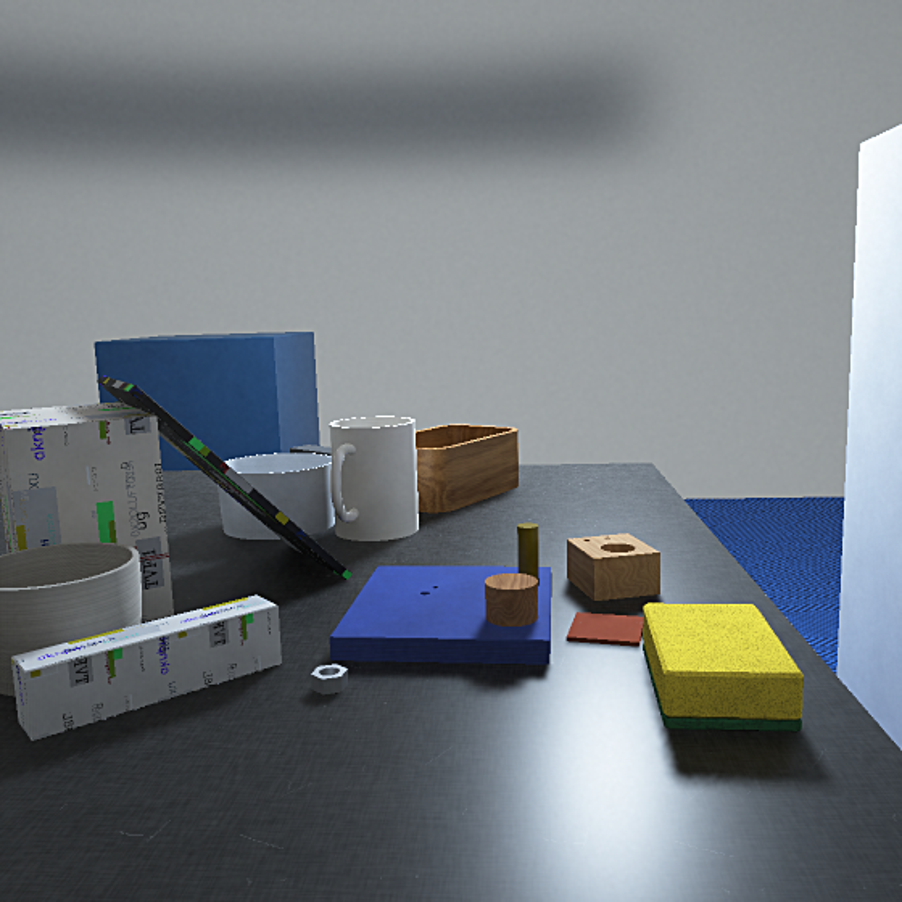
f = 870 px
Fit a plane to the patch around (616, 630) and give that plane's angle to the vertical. 90°.
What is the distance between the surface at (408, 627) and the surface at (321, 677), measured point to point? 80 millimetres.
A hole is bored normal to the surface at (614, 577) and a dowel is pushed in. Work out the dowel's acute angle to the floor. 0°.
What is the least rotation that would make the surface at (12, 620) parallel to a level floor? 88°.
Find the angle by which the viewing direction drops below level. 9°.
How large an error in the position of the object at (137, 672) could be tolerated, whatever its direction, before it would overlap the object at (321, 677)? 41 millimetres.
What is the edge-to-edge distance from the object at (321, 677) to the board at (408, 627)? 29 millimetres.
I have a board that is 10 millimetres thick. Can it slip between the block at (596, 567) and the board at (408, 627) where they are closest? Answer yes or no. Yes.
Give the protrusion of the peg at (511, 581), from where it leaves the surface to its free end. 26 millimetres.
